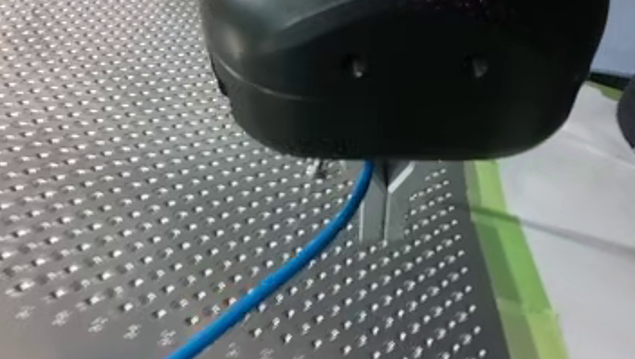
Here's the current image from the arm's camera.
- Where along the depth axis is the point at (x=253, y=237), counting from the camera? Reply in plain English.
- The distance from the camera to the point at (x=253, y=237) is 411 millimetres.
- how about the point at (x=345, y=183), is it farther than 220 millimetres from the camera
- Yes.
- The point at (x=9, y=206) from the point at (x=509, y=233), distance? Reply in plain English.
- The distance of the point at (x=9, y=206) from the point at (x=509, y=233) is about 405 millimetres.
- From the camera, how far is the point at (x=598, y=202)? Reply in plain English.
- The range from the camera to the point at (x=598, y=202) is 603 millimetres.
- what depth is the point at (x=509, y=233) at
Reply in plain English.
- In this image, the depth of the point at (x=509, y=233) is roughly 503 millimetres.
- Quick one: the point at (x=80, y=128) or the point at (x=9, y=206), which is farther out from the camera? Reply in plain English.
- In terms of distance to the camera, between the point at (x=9, y=206) and the point at (x=80, y=128) the larger belongs to the point at (x=80, y=128).
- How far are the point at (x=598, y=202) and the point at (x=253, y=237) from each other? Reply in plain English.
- The point at (x=598, y=202) and the point at (x=253, y=237) are 411 millimetres apart.
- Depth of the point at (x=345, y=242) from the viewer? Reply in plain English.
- In this image, the depth of the point at (x=345, y=242) is roughly 434 millimetres.
